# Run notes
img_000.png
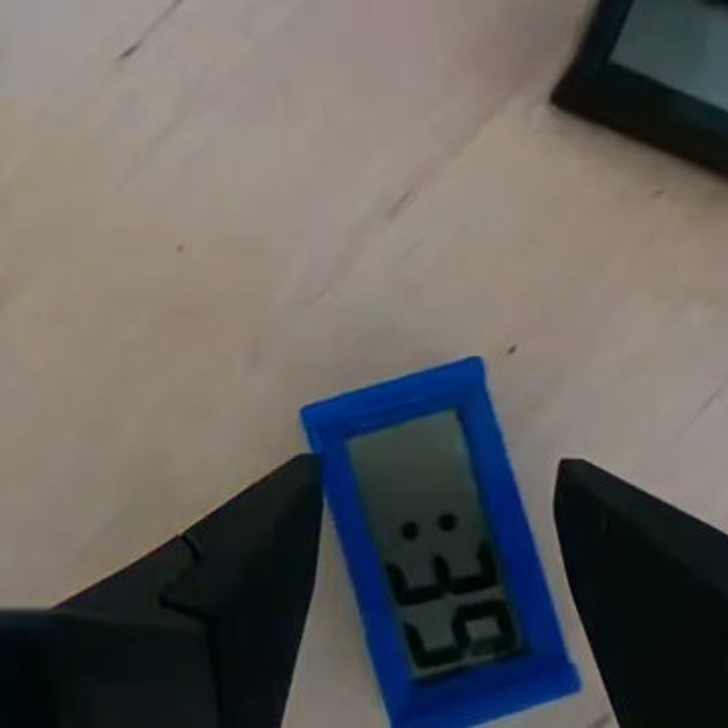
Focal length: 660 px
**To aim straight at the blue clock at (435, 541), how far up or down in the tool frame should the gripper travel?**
Down: 1.3 centimetres

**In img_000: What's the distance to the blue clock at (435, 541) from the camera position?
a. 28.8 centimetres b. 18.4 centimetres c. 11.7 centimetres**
c

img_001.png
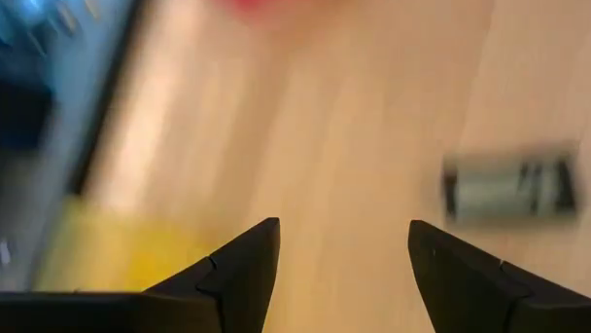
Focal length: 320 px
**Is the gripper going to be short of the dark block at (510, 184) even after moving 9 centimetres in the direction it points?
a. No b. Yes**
a

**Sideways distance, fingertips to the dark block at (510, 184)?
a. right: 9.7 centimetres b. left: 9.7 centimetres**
a

